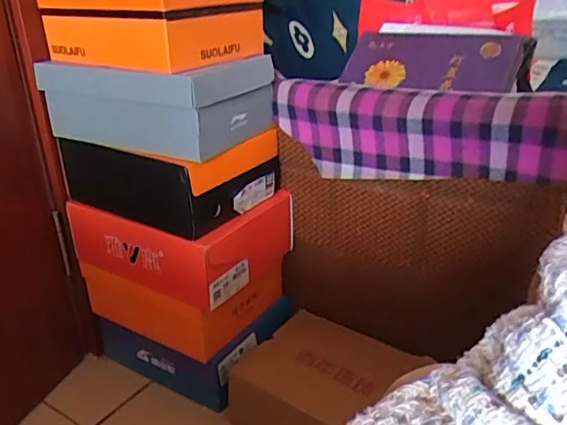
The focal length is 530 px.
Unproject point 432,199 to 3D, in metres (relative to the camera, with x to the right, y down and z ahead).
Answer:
(0.225, -0.020, 0.814)

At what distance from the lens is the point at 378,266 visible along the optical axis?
3.020 ft

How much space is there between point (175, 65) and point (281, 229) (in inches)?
13.35

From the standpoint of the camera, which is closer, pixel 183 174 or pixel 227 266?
pixel 183 174

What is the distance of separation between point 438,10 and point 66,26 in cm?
69.7

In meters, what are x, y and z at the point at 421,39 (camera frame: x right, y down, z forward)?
(0.257, -0.323, 0.999)

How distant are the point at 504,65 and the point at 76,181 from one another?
735 mm

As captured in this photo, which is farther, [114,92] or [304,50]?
[304,50]

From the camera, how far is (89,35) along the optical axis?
778 millimetres

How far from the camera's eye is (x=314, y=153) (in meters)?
0.890

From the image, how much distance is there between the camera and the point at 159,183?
2.702 feet

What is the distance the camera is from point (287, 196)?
0.948 m

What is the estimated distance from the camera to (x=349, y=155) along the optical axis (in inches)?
33.30

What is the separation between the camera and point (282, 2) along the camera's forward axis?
106.3 centimetres

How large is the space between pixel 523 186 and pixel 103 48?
1.999 feet

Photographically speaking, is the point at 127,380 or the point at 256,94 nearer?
the point at 256,94

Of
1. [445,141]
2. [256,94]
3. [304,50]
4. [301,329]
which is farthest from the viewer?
[304,50]

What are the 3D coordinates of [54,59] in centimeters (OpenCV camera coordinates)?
(-36.6, -24.5, 84.8)

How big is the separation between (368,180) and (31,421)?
0.720m

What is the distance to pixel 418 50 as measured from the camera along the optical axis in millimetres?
966

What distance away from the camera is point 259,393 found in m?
0.858

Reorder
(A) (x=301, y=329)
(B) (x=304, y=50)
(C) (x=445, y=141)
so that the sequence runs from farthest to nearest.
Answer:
1. (B) (x=304, y=50)
2. (A) (x=301, y=329)
3. (C) (x=445, y=141)

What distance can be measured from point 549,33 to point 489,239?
151.6 cm
